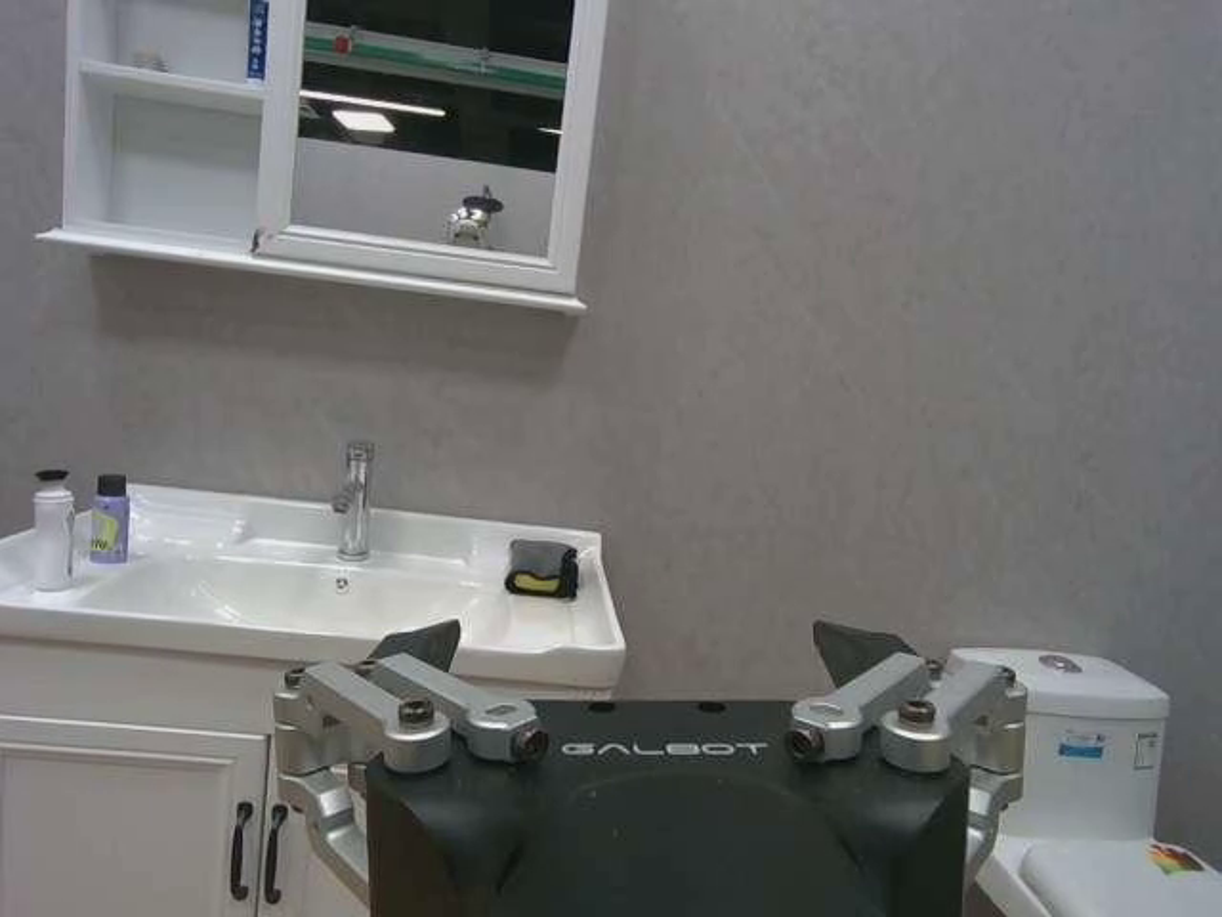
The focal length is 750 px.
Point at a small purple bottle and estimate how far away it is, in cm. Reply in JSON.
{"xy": [111, 520], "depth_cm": 102.0}
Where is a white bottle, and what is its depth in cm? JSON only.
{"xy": [56, 528], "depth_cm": 89.6}
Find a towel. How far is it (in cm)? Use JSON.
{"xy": [541, 566], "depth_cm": 113.8}
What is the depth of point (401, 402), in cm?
124.4
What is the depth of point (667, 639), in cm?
134.6
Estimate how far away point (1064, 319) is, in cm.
130.9
